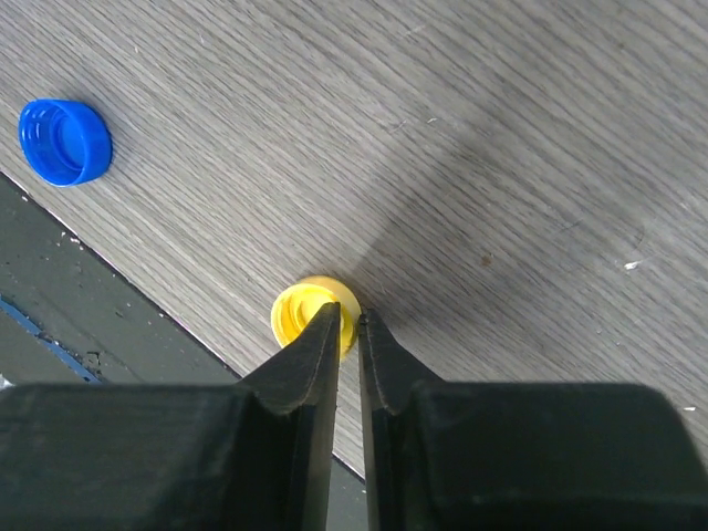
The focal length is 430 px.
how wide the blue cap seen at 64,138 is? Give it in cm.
approx. 3.2 cm

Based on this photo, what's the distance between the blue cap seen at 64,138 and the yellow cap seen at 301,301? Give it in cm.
approx. 11.0 cm

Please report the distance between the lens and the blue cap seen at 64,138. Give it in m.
approx. 0.162 m

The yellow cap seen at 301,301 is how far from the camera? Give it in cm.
approx. 15.1 cm

